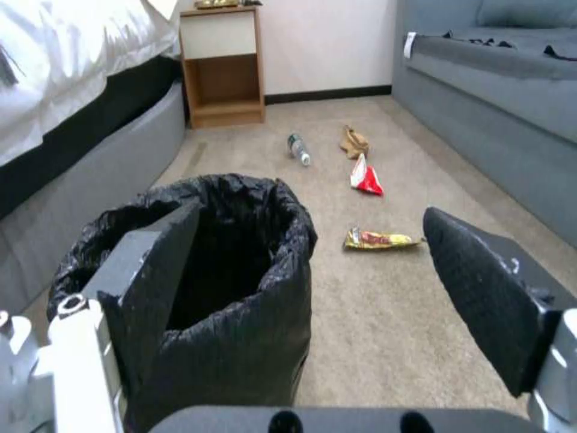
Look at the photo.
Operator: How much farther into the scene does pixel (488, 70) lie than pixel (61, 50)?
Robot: Approximately 12.1 in.
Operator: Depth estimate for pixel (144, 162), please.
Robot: Approximately 41.8 in.
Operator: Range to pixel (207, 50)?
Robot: Approximately 57.7 in.
